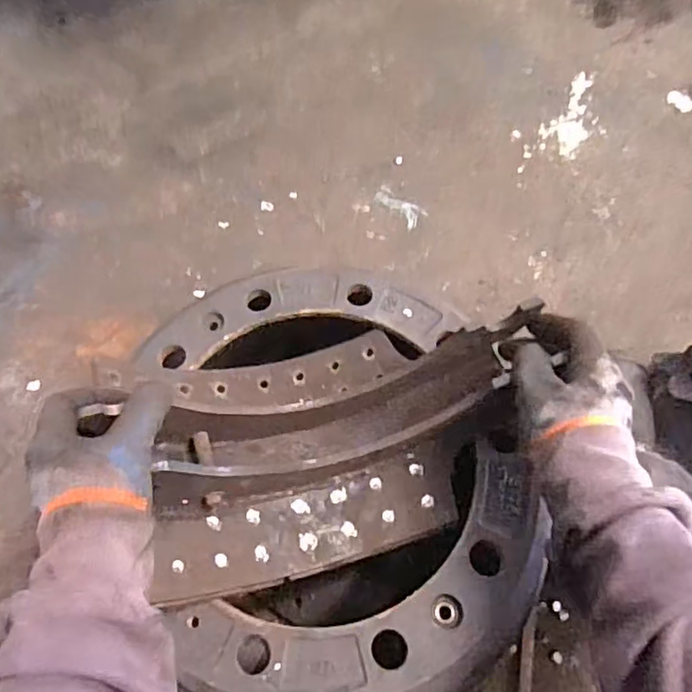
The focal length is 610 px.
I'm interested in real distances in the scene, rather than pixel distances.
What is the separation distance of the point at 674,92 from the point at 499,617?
1.057m

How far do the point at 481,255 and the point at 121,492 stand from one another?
0.728 metres

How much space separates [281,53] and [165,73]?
0.234 meters

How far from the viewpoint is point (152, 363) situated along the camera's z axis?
1.915ft

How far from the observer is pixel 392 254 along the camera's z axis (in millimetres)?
971

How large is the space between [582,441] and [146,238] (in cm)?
77.7

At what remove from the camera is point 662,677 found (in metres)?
0.341

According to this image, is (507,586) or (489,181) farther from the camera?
(489,181)

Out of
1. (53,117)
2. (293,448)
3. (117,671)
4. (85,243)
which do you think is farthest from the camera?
(53,117)

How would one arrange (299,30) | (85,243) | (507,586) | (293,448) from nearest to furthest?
(507,586) → (293,448) → (85,243) → (299,30)

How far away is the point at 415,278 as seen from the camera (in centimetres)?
94.5

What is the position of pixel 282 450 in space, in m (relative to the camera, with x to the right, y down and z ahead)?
(-0.059, 0.095, 0.563)

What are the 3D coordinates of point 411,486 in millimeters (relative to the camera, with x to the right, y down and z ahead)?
(57, 124, 554)

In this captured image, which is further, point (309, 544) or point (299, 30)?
point (299, 30)

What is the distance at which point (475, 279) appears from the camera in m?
0.941

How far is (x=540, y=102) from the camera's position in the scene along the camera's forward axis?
114.0 centimetres

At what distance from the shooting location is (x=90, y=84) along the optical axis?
3.801 ft

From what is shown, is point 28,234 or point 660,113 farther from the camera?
point 660,113

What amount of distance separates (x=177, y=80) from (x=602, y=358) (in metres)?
1.011

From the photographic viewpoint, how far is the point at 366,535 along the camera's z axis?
54.3 centimetres

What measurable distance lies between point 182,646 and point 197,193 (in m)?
0.747

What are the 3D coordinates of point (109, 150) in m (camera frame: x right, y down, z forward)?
(-0.429, -0.355, 1.069)

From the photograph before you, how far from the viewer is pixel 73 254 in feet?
3.193
